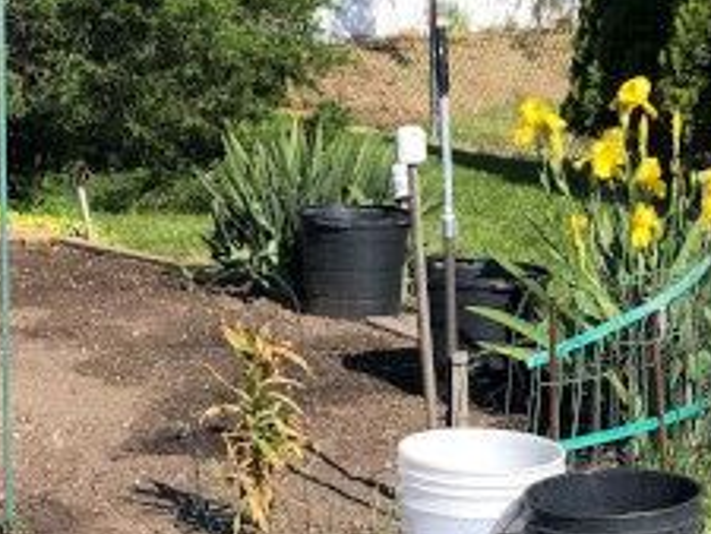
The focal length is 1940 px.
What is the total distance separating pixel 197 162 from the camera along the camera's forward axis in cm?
1253

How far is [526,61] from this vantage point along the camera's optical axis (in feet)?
71.7

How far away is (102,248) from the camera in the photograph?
10540mm

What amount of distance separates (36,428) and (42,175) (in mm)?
5600

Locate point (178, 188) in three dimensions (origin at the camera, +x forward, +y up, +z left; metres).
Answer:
(12.41, 0.50, 1.12)

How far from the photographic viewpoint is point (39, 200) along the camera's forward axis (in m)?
12.2

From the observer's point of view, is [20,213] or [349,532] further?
[20,213]

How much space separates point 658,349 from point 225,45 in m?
6.49

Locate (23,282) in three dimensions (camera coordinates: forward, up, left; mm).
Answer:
(9507, -79, 1613)

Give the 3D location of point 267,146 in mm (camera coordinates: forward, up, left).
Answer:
(9433, 576, 425)

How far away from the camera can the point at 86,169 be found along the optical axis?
12435 millimetres

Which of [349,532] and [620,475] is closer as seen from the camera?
[620,475]

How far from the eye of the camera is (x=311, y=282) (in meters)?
8.70

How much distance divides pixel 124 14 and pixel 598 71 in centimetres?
341

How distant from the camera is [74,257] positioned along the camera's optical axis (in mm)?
10304

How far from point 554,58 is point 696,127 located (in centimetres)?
966

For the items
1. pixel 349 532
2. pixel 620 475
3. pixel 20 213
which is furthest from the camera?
pixel 20 213

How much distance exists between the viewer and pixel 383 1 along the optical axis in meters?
22.6

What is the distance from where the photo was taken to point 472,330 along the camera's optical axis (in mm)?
7465

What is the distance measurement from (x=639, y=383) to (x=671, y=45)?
21.2 feet

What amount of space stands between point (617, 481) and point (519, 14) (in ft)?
66.2

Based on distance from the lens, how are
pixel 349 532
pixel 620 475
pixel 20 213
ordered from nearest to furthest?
pixel 620 475 < pixel 349 532 < pixel 20 213
